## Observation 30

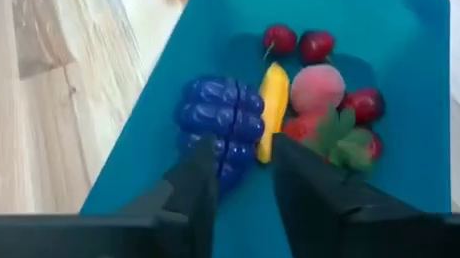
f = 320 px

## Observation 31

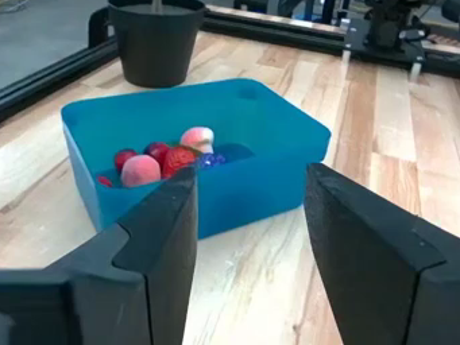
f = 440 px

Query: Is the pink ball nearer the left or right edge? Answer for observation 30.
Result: right
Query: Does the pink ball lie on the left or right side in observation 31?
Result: left
